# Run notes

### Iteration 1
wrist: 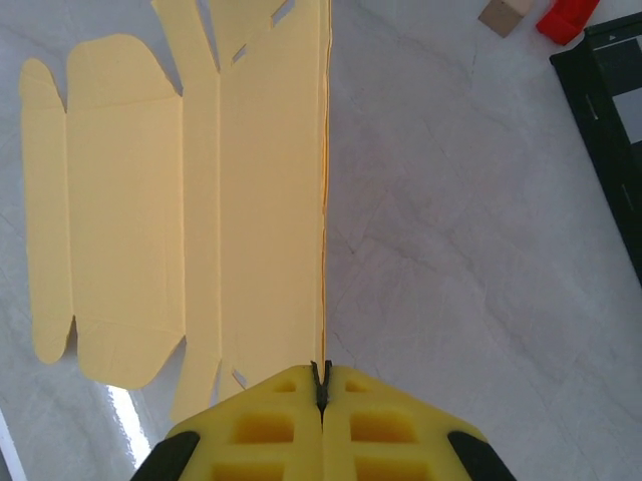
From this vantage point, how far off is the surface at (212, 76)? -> Around 191 mm.
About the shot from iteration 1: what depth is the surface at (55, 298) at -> Roughly 264 mm from the viewpoint.
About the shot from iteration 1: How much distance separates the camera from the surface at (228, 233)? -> Its depth is about 186 mm.

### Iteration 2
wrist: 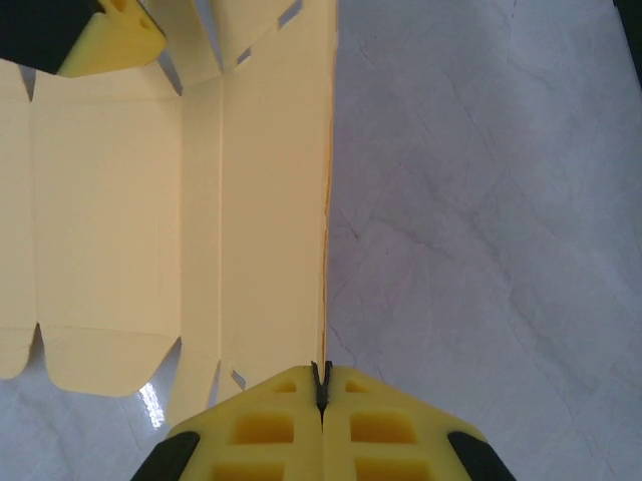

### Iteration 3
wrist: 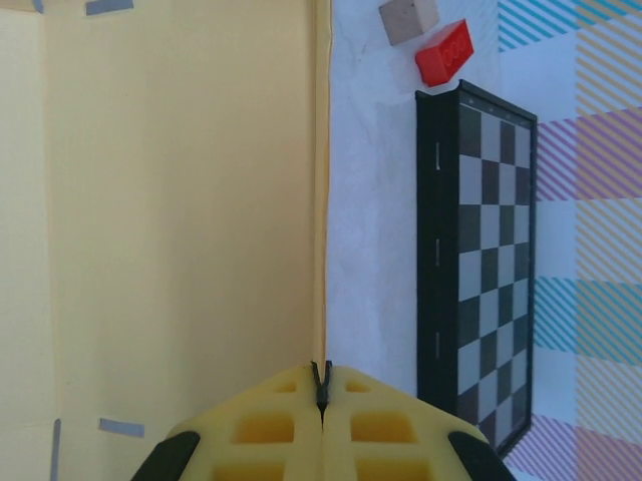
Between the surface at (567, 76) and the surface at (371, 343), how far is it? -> About 355 mm apart.
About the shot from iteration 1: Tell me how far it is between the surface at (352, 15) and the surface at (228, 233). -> About 252 mm, straight-line.
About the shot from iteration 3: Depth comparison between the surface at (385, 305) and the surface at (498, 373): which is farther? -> The surface at (498, 373) is the more distant one.

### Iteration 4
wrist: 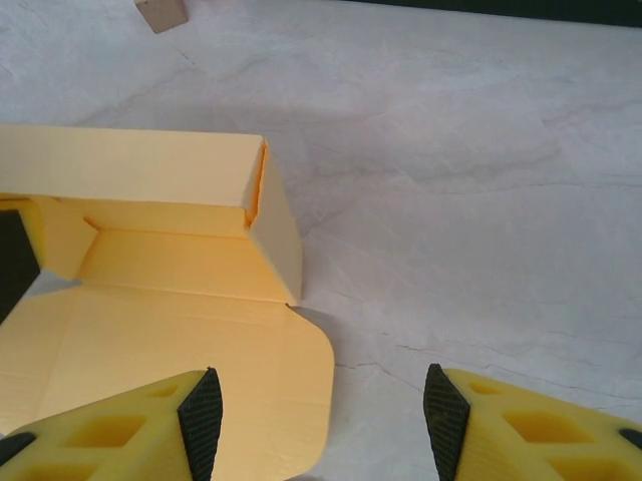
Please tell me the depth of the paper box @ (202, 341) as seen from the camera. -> Somewhere near 237 mm.
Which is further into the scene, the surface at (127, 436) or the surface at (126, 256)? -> That would be the surface at (126, 256).
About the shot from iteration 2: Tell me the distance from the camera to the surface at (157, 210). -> Maybe 242 mm.
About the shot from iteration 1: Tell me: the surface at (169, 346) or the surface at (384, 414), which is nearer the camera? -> The surface at (384, 414) is closer to the camera.

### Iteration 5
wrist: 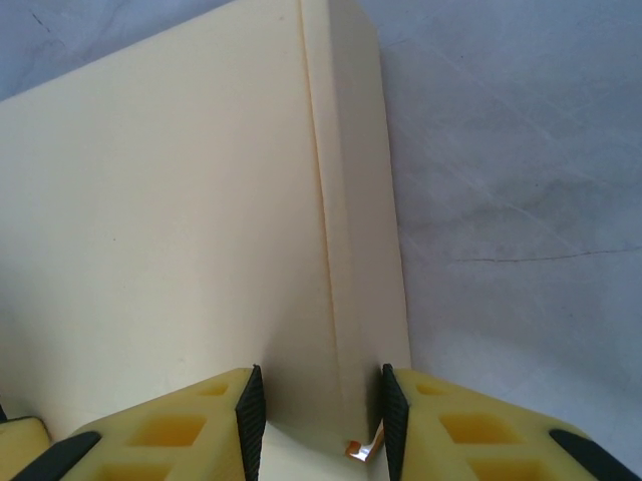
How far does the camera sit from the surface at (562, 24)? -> Close to 97 mm.
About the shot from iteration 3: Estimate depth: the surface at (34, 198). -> Close to 153 mm.
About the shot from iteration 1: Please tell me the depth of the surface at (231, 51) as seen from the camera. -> About 173 mm from the camera.
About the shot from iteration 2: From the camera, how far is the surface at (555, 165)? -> 277 mm.
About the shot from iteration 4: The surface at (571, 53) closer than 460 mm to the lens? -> Yes.
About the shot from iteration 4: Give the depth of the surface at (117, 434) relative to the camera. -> 70 mm, roughly.
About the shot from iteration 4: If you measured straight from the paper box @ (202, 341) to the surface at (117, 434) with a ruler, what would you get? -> Best guess: 172 mm.
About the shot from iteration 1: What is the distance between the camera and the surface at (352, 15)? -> 335 mm or so.
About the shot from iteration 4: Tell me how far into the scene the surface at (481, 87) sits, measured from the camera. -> Looks like 264 mm.
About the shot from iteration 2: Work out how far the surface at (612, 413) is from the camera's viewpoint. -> Somewhere near 279 mm.
